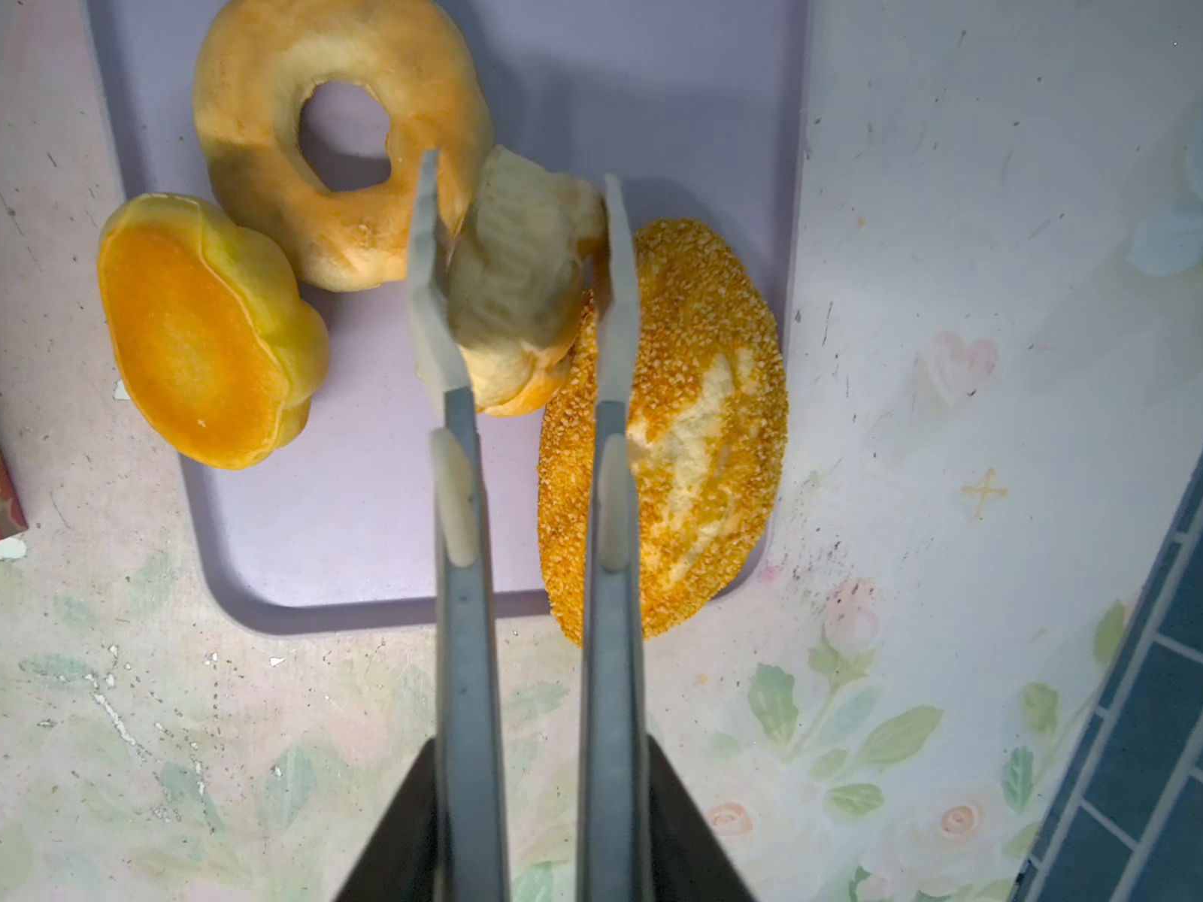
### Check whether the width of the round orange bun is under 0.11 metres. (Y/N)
Y

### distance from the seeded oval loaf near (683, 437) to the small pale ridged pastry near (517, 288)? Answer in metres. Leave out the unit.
0.077

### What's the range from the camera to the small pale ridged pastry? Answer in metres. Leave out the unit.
0.145

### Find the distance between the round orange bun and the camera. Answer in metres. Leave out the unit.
0.169

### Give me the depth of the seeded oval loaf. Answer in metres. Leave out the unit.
0.180

